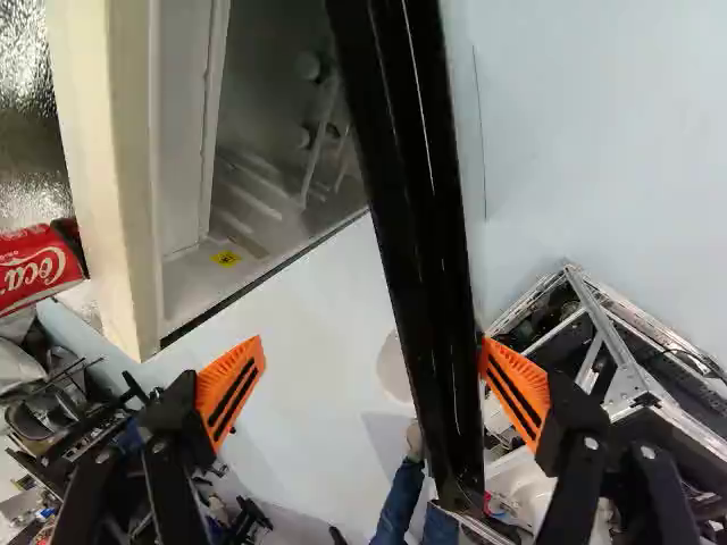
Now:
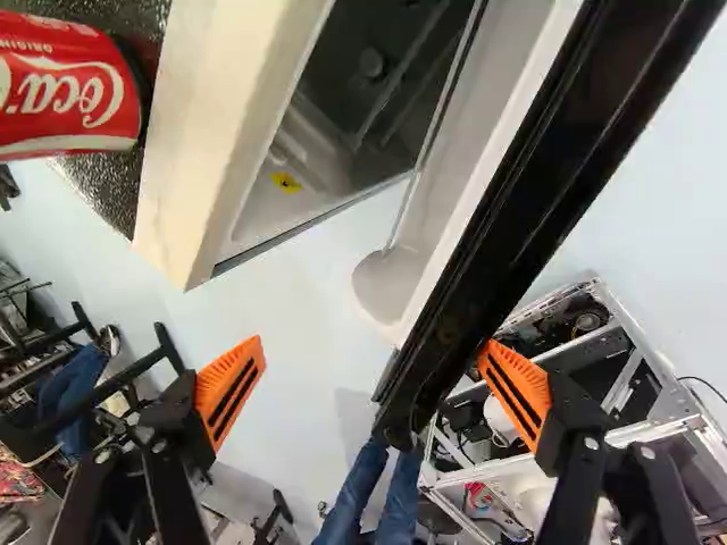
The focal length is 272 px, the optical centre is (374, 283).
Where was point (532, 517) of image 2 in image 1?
[530, 516]
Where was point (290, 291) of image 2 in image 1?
[300, 328]
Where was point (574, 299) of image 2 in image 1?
[555, 289]
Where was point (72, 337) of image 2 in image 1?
[127, 404]
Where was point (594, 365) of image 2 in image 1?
[574, 352]
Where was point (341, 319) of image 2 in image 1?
[350, 347]
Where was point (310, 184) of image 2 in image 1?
[251, 252]
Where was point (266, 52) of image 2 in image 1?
[122, 228]
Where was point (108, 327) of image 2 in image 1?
[155, 390]
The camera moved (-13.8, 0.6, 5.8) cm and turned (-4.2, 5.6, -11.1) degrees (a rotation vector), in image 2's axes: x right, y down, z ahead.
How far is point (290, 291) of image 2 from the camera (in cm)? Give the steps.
Same point in image 1: (300, 328)
Lens distortion: small
Without the rotation = (300, 328) rotated by (4.2, -5.6, 11.1) degrees = (266, 291)
Disparity in x = 266 − 290 = -24 px
Pixels from centre = 266 − 374 = -108 px
Depth = (focal length × move right − pixels from centre × move ahead) / disparity = (272 × (-13.8) − (-108) × 5.8) / (-24) = (-3753.6 − (-626.4)) / (-24) = -3127.2 / (-24) = 130.3 cm
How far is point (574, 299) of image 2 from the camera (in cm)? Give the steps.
Same point in image 1: (555, 289)
Lens distortion: small
Without the rotation = (555, 289) rotated by (4.2, -5.6, 11.1) degrees = (516, 300)
Disparity in x = 516 − 574 = -58 px
Pixels from centre = 516 − 374 = 142 px
Depth = (focal length × move right − pixels from centre × move ahead) / disparity = (272 × (-13.8) − 142 × 5.8) / (-58) = (-3753.6 − 823.6) / (-58) = -4577.2 / (-58) = 78.9 cm
